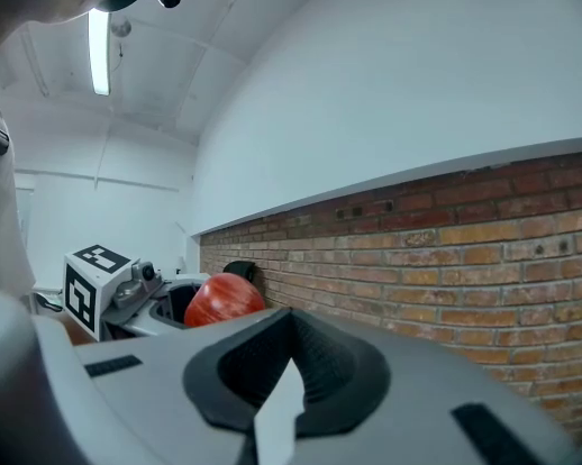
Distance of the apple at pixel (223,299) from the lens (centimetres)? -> 13.7
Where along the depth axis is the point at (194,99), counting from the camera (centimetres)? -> 164.6
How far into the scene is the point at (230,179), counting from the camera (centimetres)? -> 115.6
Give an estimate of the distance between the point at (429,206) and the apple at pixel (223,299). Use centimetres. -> 55.8
